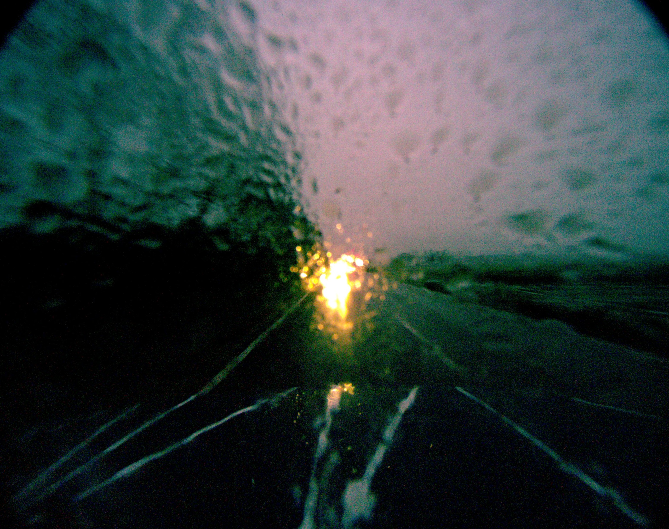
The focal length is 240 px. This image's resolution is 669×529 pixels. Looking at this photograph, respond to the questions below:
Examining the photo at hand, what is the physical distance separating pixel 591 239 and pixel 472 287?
27178 mm

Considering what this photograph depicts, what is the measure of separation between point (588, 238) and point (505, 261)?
623 mm

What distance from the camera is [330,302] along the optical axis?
10.4 m

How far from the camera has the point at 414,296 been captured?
12338 millimetres

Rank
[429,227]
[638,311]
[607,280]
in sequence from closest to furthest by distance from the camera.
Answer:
[429,227] → [638,311] → [607,280]

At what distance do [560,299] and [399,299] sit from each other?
1468 cm

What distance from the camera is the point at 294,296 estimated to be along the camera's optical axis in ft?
45.6

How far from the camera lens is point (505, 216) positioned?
2082 millimetres

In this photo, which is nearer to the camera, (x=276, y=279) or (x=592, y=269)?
(x=276, y=279)

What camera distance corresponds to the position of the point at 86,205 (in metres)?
7.93

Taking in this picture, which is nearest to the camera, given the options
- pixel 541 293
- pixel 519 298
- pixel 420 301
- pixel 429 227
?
pixel 429 227

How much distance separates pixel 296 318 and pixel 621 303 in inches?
805

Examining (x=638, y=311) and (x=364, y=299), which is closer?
(x=364, y=299)

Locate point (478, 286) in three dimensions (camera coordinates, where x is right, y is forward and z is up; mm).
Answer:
(16188, 26727, -2518)

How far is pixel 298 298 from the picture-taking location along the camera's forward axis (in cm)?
1295

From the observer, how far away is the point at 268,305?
37.3 ft

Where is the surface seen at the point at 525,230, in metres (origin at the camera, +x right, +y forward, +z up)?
(1.69, 2.10, 0.30)

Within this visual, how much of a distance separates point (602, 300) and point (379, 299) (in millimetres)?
17759

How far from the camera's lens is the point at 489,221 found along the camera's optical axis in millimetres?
2176

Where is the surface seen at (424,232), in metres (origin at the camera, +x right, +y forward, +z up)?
(0.89, 2.35, 0.32)

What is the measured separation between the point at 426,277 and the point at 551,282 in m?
18.7

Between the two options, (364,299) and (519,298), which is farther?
(519,298)

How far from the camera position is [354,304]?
991 centimetres
